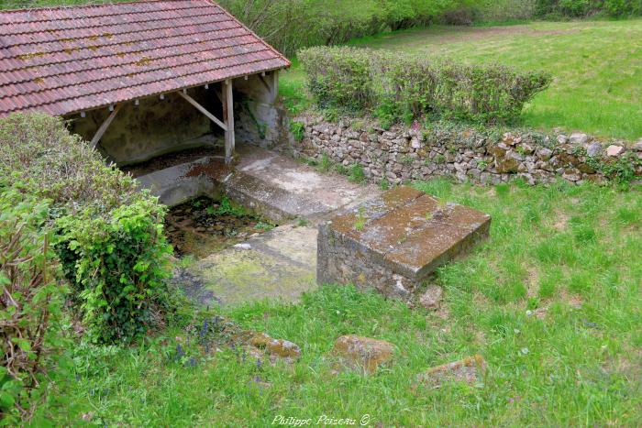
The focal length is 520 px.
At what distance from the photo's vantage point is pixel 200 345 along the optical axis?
16.1 feet

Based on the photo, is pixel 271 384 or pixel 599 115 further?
pixel 599 115

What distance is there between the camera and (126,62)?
32.0 feet

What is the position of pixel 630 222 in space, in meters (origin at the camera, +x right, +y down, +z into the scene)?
(3.71, 0.10, 6.28)

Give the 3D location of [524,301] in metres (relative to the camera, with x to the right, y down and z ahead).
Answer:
(2.01, 0.86, 5.18)

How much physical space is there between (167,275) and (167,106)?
8.03m

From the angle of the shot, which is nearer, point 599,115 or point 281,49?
point 599,115

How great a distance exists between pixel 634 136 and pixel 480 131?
225 centimetres

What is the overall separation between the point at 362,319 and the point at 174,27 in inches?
333

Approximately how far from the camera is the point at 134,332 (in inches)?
196

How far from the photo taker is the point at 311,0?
56.7 ft

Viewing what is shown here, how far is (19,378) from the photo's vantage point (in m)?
2.46

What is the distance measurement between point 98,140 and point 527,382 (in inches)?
349

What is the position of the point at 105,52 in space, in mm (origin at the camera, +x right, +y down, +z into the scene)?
(-4021, -3005, 9758)

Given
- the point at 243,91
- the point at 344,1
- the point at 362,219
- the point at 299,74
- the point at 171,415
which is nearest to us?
the point at 171,415

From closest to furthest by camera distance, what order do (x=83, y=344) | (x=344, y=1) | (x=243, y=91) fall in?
1. (x=83, y=344)
2. (x=243, y=91)
3. (x=344, y=1)

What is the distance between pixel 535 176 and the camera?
814cm

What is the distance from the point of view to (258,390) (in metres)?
4.05

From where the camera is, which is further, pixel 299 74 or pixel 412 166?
pixel 299 74

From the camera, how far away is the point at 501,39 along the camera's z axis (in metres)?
17.7

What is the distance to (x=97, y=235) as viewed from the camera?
461 cm

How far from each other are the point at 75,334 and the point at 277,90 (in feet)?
26.6

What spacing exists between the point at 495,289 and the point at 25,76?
8.00 meters
